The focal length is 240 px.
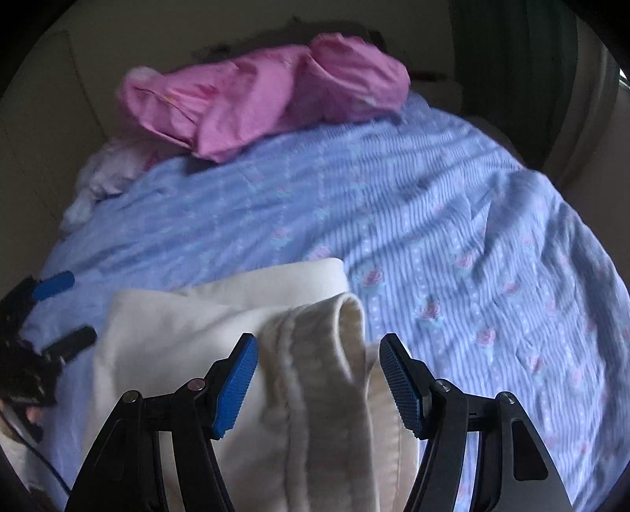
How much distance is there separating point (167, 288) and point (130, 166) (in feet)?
1.487

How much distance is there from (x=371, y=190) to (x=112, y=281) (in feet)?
1.462

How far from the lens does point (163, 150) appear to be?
17.41 inches

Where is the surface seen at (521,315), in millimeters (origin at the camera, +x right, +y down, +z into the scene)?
(200, 44, 173)

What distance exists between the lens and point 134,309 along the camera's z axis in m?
0.200

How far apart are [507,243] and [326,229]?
0.212 meters

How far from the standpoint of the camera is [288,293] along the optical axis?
19.8 cm

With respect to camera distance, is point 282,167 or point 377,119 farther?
point 377,119

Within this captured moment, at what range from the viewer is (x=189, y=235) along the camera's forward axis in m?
0.314

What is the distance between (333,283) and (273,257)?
0.305ft

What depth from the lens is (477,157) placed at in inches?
11.67

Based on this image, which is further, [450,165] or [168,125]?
[168,125]

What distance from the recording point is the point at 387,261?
0.232m

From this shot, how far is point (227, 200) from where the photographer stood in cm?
32.4

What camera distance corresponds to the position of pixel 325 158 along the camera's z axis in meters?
0.336

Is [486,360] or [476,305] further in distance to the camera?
[476,305]

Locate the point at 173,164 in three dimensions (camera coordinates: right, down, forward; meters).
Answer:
(-0.321, -0.235, 0.427)

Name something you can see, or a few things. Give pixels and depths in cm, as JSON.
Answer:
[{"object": "sheet", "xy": [472, 256], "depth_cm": 21.7}, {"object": "ribbed waistband", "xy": [330, 354], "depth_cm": 11.6}, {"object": "pants", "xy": [196, 335], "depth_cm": 17.0}]
